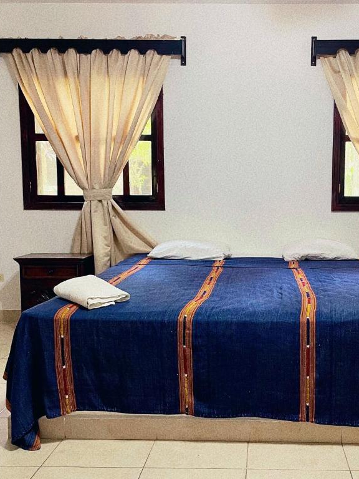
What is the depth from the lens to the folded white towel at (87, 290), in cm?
247.5
